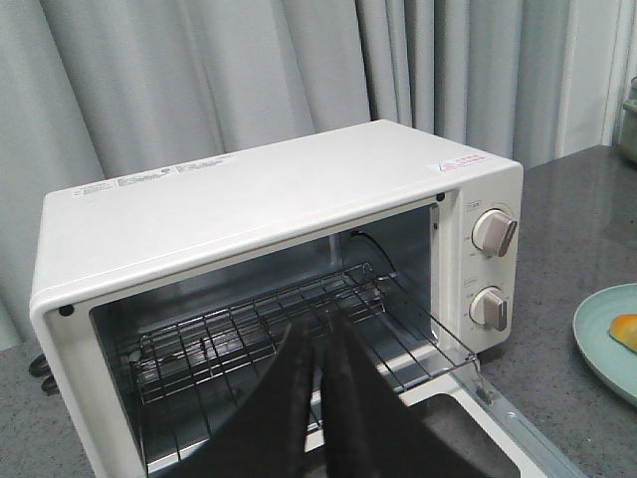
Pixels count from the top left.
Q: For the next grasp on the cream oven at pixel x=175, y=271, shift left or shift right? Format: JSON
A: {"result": "left"}
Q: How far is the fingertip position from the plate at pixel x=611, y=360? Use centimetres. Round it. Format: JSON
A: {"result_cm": 43}
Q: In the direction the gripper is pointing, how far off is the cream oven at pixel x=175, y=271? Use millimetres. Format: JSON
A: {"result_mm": 169}
